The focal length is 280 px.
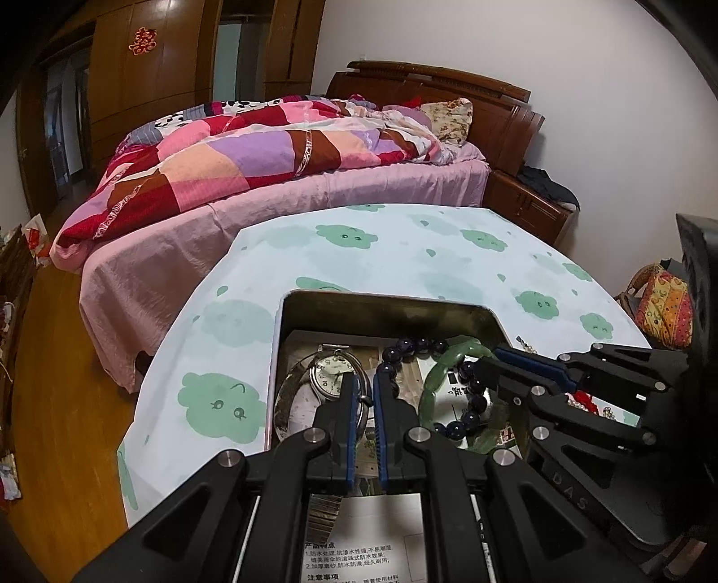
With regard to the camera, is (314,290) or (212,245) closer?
(314,290)

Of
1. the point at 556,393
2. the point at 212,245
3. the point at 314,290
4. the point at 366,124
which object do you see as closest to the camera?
the point at 556,393

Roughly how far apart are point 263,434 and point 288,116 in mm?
1183

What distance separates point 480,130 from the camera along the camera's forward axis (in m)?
1.368

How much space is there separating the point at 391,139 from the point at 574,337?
1.147 metres

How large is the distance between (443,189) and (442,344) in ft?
3.873

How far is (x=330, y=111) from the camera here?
1.090 m

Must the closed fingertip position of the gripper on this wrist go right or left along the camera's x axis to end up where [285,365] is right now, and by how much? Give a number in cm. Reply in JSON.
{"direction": "left", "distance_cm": 5.0}

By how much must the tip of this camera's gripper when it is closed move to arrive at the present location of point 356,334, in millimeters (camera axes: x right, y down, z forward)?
(-4, -16, 68)

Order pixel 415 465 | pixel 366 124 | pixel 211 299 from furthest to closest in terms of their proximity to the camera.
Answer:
1. pixel 366 124
2. pixel 211 299
3. pixel 415 465

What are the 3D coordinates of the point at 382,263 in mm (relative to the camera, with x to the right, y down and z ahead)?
(21, -45, 272)

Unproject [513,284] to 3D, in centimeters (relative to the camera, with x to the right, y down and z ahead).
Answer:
(17.8, -2.9, 29.1)

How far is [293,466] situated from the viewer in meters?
0.065

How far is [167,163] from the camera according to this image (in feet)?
1.847

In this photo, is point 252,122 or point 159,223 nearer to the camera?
point 159,223

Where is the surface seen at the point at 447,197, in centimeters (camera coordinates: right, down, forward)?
(42.0, -54.6, 123.1)

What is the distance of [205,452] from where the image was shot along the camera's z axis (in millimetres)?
120

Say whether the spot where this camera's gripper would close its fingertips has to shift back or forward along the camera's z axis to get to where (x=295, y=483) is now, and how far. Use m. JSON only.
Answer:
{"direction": "back", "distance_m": 0.072}

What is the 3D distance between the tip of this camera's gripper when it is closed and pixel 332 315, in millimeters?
64

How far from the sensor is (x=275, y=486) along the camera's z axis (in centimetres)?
5.7

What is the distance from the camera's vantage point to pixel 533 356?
13.3 centimetres

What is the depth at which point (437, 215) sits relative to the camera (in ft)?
1.193

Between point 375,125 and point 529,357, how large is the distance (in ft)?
4.442

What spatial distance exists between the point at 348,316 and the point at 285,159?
2.408ft

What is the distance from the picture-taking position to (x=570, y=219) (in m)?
1.262

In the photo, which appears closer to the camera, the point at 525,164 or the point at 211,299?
the point at 211,299

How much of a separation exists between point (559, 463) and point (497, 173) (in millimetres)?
1722
